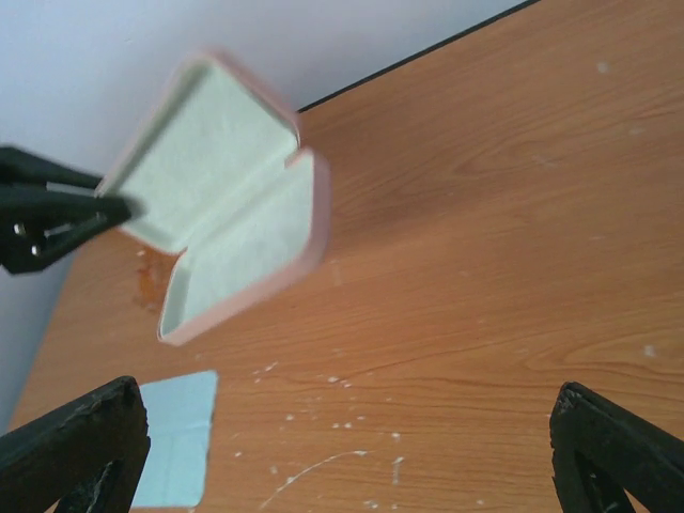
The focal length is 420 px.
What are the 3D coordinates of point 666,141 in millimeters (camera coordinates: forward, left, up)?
(317, -249, 86)

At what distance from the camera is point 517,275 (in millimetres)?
334

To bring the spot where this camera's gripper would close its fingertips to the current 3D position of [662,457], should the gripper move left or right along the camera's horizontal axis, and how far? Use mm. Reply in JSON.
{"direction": "right", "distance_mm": 47}

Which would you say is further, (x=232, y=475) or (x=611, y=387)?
(x=232, y=475)

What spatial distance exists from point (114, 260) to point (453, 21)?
638 millimetres

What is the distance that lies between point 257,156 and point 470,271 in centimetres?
21.1

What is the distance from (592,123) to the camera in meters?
0.356

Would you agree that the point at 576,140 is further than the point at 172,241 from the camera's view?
Yes

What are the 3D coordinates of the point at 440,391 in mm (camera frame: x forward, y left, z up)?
(326, -78, -107)

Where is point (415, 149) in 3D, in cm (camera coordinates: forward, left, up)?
(45.3, -8.0, 11.4)

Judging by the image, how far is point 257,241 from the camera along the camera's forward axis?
0.246 m

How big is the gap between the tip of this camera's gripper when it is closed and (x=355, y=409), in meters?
0.281

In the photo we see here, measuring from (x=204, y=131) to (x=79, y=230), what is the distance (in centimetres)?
12.7

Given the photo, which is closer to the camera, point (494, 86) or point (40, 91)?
point (494, 86)

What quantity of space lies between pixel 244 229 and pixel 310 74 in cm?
39.5

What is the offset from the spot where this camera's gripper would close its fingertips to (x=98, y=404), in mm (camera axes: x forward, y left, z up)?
(-17, 48, 4)

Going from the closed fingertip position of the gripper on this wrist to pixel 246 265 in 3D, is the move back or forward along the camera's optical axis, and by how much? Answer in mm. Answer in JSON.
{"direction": "forward", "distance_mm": 150}

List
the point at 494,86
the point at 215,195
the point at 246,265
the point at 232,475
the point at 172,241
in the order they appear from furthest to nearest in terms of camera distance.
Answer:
the point at 494,86
the point at 232,475
the point at 172,241
the point at 215,195
the point at 246,265

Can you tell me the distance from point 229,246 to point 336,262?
182 mm

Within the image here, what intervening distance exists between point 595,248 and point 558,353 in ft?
0.278

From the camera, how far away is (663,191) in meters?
0.303

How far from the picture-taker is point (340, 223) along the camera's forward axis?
18.28 inches

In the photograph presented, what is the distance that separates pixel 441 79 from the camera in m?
0.478

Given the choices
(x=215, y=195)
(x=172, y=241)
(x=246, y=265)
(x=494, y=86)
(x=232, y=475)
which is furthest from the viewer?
(x=494, y=86)

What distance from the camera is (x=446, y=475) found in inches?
11.74

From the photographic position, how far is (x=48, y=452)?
66 mm

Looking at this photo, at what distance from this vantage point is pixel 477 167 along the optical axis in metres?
0.400
